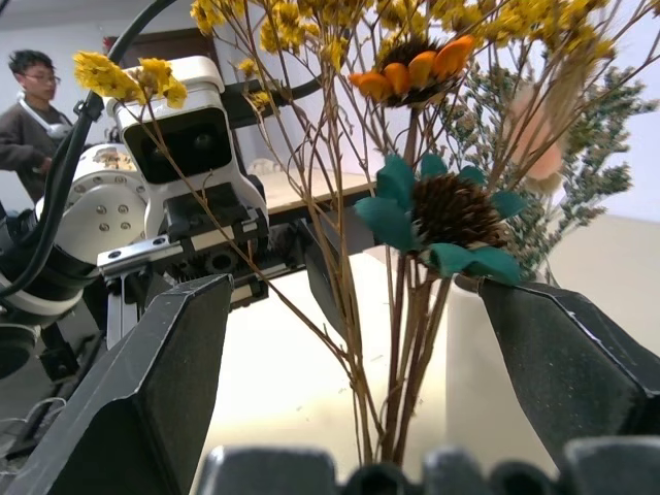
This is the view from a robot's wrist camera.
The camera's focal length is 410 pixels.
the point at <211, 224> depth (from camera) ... 18.6 cm
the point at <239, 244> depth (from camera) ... 19.6 cm
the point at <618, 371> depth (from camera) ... 6.1 cm
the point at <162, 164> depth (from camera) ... 18.3 cm
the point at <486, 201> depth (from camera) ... 10.5 cm
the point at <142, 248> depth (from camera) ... 17.8 cm
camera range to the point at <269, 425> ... 36.7 cm
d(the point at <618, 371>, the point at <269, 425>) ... 35.0 cm
